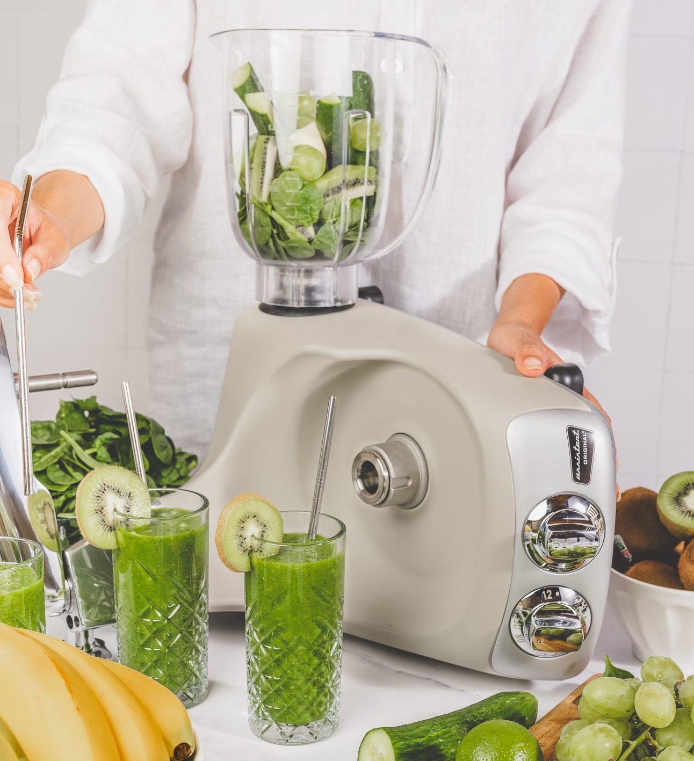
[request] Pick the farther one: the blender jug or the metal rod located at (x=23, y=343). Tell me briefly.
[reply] The blender jug is the more distant one.
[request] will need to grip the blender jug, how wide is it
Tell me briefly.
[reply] About 16.1cm.
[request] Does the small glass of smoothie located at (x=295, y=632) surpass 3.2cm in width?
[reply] Yes.
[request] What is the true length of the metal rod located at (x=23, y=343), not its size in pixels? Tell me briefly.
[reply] Roughly 19.9cm at its longest.
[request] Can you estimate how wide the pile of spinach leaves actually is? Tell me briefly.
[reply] I'd put it at 13.6cm.
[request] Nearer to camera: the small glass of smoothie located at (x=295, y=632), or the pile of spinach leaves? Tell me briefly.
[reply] The small glass of smoothie is closer to the camera.
